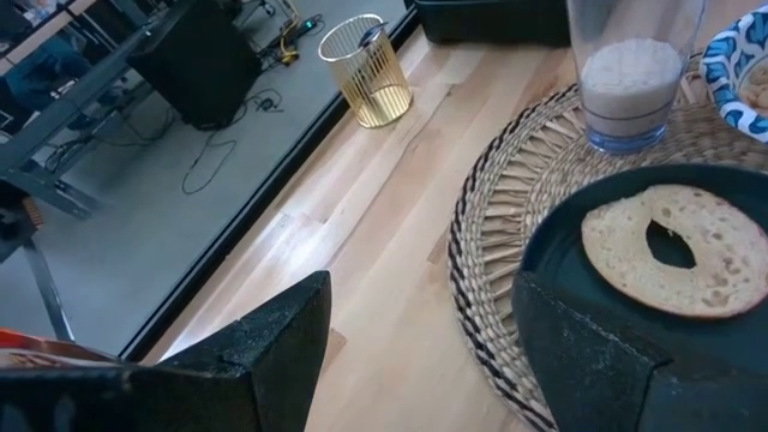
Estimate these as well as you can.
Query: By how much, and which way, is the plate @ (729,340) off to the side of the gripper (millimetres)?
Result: right by 190 millimetres
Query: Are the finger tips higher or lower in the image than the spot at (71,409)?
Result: higher
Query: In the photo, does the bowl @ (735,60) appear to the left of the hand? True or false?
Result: false
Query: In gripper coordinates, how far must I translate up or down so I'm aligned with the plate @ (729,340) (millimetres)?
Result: down by 88 millimetres
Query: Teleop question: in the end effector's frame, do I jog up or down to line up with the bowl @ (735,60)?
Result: up
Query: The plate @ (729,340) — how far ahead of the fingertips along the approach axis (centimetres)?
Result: 9.3 centimetres
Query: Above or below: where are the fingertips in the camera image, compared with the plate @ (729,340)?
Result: above
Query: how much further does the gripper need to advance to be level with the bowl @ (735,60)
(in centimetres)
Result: 23.6 centimetres
